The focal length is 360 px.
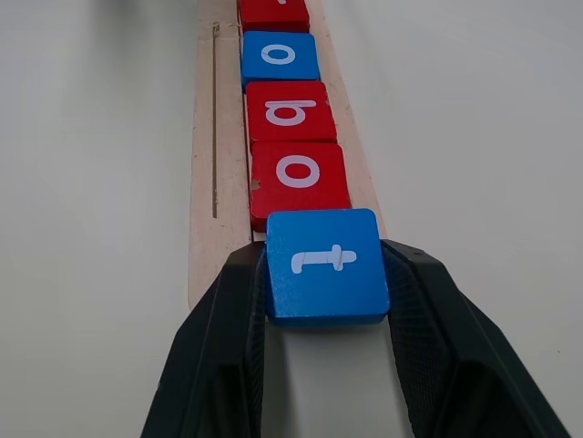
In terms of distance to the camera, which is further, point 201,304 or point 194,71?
point 194,71

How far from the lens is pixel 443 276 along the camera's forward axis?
7.4 centimetres

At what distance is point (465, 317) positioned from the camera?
6.5 centimetres

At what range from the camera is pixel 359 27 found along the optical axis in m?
0.18

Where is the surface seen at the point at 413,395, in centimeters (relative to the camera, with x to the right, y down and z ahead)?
(2.6, 3.7, 7.4)

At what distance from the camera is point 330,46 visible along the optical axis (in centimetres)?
15.6

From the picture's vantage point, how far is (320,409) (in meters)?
0.09

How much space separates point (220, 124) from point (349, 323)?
81 millimetres

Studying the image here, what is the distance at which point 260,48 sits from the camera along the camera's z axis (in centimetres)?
14.2

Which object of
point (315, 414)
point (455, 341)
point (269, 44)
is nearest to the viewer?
point (455, 341)

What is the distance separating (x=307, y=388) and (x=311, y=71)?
0.11m

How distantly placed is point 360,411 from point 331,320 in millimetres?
27

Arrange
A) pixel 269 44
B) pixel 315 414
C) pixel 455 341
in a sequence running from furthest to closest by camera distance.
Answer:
pixel 269 44
pixel 315 414
pixel 455 341

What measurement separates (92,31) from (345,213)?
160 mm

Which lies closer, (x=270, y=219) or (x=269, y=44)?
(x=270, y=219)

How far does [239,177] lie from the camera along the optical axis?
0.380 feet

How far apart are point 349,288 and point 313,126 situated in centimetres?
6.0

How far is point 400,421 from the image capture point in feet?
0.29

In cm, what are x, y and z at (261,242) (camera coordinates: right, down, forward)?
(-0.7, 0.6, 9.5)

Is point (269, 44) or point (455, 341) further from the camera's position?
point (269, 44)

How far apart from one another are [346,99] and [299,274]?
0.266 feet

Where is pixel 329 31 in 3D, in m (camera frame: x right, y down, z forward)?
(0.021, -0.093, 0.177)

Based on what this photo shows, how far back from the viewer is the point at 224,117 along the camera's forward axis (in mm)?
130
